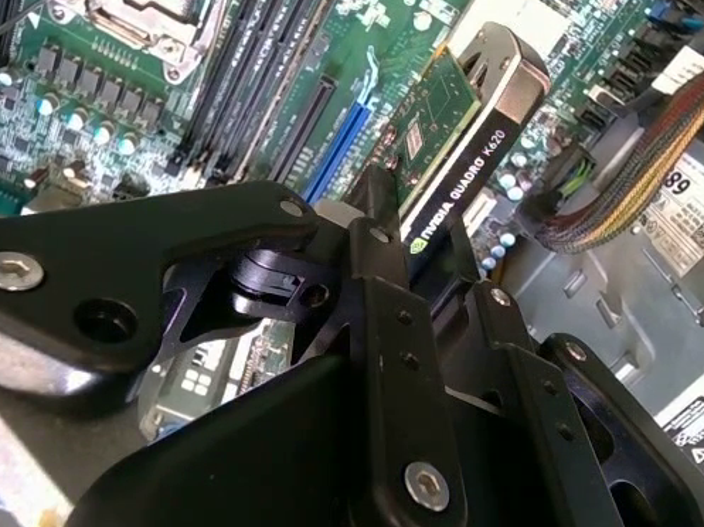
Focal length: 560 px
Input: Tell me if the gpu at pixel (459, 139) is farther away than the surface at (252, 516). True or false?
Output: true
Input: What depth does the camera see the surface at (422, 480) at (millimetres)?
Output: The surface at (422, 480) sits about 67 millimetres away.
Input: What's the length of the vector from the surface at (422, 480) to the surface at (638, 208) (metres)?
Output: Around 0.191 metres, point to point.
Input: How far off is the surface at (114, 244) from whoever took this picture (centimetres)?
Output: Roughly 7.9 centimetres from the viewpoint.
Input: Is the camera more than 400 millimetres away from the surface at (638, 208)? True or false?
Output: false
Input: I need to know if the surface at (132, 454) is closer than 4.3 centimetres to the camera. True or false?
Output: false
